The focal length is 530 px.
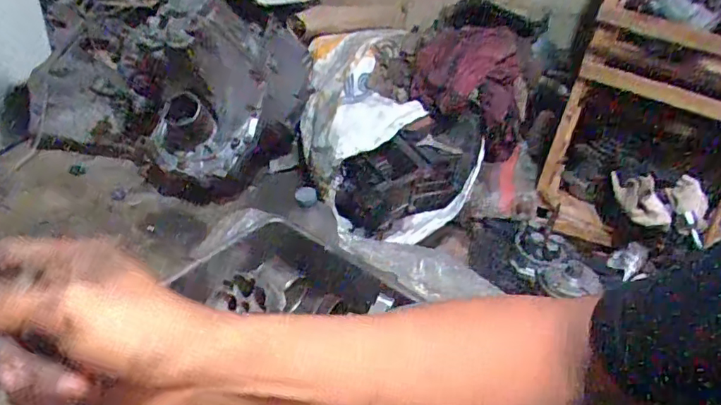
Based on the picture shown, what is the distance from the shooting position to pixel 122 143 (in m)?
1.216

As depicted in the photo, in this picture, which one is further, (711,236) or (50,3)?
(50,3)

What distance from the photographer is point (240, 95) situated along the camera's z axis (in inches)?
47.36

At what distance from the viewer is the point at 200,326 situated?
0.270m

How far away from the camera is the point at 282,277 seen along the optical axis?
0.786 m

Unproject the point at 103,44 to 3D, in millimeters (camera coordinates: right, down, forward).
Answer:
(-584, -358, 1204)

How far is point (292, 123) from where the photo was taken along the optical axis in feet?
4.207

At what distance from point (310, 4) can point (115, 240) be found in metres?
0.772

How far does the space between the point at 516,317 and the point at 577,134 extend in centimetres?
96.8

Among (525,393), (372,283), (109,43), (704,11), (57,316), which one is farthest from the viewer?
(109,43)

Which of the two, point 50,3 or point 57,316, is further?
point 50,3

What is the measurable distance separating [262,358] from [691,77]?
104.7cm

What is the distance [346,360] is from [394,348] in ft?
0.117

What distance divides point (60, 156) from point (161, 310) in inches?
46.92

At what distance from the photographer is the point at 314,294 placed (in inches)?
31.69

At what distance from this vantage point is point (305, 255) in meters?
0.793

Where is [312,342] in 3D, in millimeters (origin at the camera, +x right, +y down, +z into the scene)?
(-27, 79, 301)

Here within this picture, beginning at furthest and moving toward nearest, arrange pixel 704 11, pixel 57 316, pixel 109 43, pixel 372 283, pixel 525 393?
pixel 109 43 → pixel 704 11 → pixel 372 283 → pixel 525 393 → pixel 57 316

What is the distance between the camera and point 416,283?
1038 mm

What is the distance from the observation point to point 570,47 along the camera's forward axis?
1.109 metres

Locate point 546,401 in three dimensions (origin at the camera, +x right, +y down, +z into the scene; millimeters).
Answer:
(115, 123, 328)

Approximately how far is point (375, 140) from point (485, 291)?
38.3cm

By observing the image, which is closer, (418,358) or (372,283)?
(418,358)
